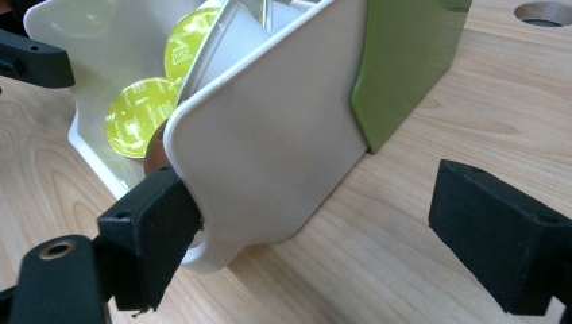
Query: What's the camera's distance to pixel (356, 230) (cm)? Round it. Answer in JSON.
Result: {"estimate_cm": 16}
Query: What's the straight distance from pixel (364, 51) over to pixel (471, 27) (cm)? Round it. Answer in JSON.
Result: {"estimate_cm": 22}
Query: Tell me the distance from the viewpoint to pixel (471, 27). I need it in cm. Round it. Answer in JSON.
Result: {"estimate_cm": 27}
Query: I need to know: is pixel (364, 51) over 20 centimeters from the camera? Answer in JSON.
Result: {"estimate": false}
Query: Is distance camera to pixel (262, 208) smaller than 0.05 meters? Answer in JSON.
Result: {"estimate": false}
